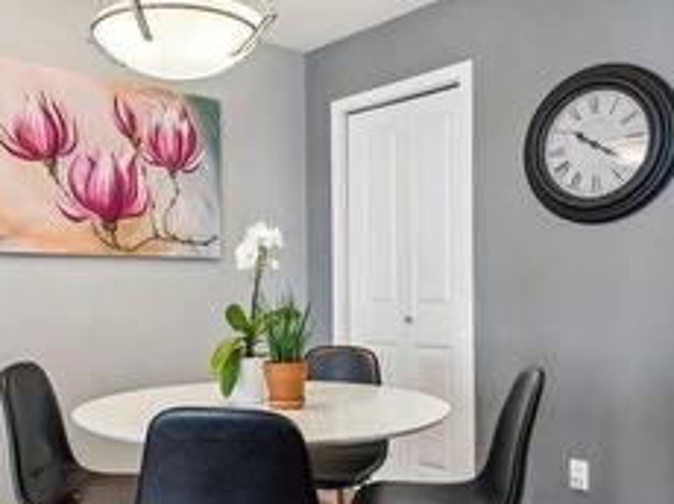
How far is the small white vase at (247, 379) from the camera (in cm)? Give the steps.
Opposite edges: (247, 357), (247, 407)
True span ≈ 14.7 cm
Span in the image = 407 − 357 = 50 px
Focal length ≈ 710 px
Depth = focal length × true span / span in the image = 710 × 14.7 / 50 = 208.7 cm
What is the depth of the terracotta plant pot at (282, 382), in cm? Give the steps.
Opposite edges: (284, 361), (284, 410)
True span ≈ 14.0 cm
Span in the image = 410 − 361 = 49 px
Depth = focal length × true span / span in the image = 710 × 14.0 / 49 = 202.9 cm
